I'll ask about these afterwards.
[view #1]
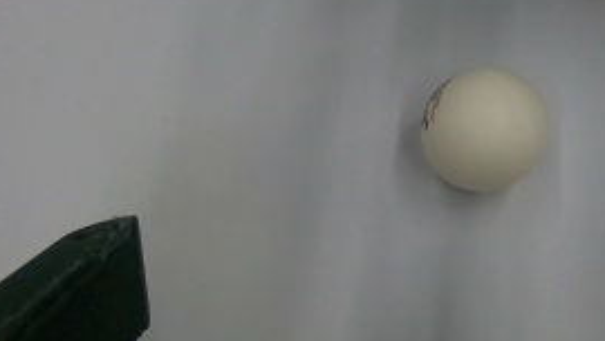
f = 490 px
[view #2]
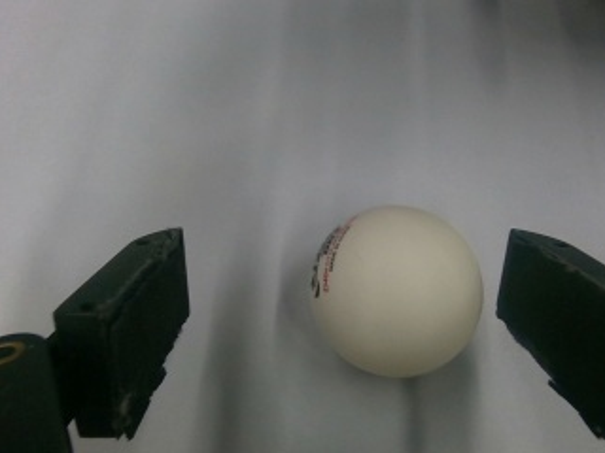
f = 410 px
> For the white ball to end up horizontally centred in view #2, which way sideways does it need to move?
left
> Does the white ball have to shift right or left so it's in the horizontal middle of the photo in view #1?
left
